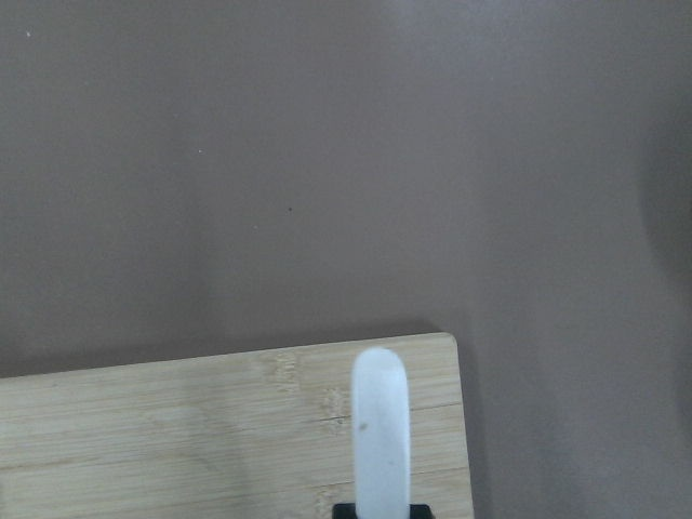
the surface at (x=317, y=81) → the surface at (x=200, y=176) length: 3.1in
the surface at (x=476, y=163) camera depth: 10.6in
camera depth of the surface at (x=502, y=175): 10.6in
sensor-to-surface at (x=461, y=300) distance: 10.4in
